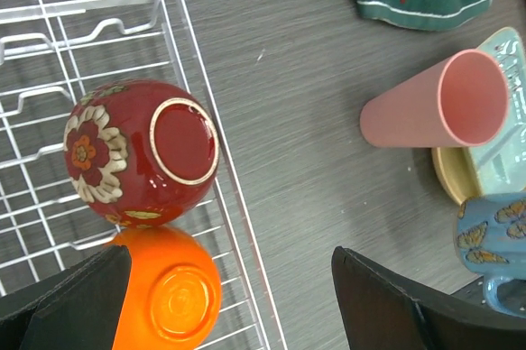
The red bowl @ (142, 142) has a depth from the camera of 8.6 inches.
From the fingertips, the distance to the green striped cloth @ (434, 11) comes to 17.5 inches.
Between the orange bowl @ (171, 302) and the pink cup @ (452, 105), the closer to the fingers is the orange bowl.
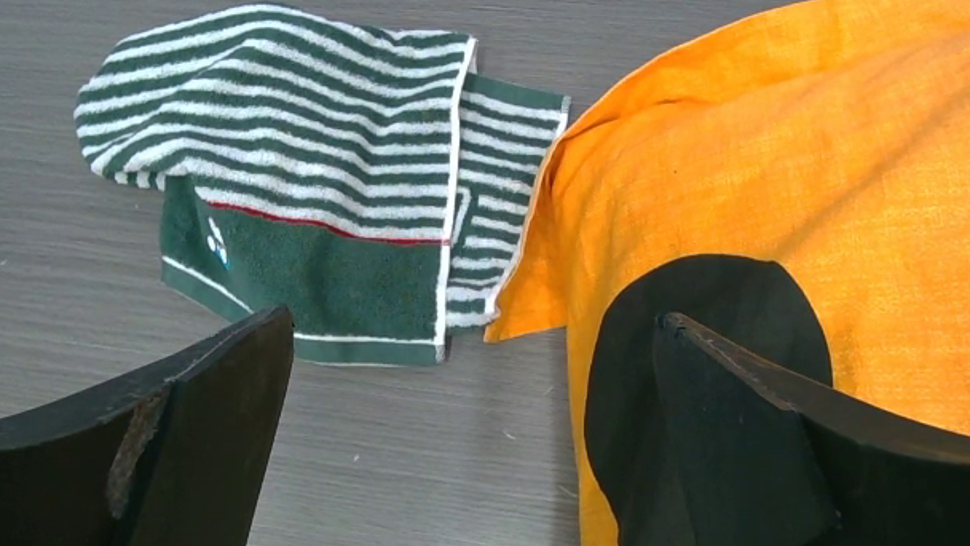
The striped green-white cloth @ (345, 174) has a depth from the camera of 16.4 inches.
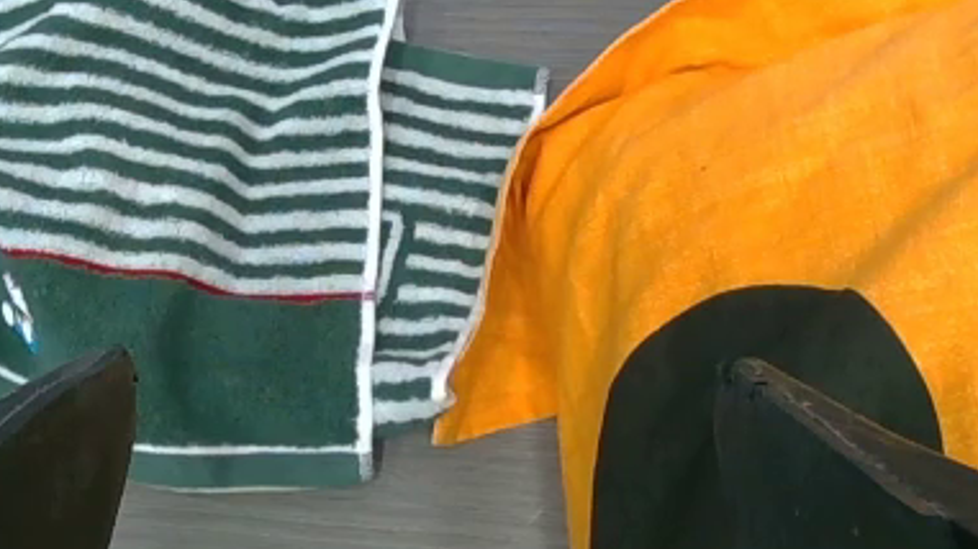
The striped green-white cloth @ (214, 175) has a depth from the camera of 17.6 inches.
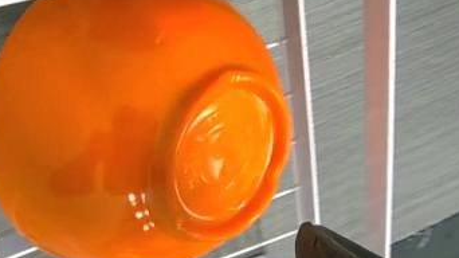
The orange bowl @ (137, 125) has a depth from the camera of 5.9 inches.
